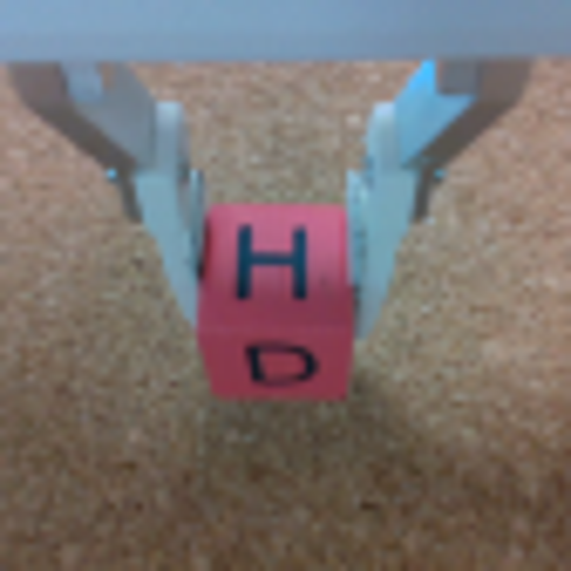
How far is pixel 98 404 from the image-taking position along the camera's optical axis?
223 millimetres

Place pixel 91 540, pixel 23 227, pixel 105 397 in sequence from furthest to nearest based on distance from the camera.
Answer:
1. pixel 23 227
2. pixel 105 397
3. pixel 91 540

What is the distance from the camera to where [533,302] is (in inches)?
8.89

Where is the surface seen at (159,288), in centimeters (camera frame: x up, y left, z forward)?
(-0.1, 4.6, 24.5)

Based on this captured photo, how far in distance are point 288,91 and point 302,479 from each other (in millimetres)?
165

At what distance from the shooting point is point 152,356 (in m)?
0.230

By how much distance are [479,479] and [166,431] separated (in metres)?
0.091

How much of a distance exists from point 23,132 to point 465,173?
179mm

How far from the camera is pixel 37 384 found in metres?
0.229

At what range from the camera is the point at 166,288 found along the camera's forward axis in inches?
9.65

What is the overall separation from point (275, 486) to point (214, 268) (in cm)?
6.7

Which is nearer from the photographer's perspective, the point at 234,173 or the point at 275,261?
the point at 275,261

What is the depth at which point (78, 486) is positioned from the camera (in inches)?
8.20

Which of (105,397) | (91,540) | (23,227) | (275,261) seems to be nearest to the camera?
(275,261)

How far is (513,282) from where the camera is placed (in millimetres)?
231

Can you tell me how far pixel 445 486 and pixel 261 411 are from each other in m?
0.057

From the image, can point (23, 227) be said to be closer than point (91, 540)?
No

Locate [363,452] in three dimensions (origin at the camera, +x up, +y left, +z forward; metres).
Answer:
(-0.047, -0.020, 0.204)

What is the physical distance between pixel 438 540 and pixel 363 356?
0.191 feet

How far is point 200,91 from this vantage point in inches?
11.89

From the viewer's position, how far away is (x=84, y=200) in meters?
0.273

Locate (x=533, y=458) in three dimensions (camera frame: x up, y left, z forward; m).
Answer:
(-0.047, -0.066, 0.198)

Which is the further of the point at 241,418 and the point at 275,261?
the point at 241,418
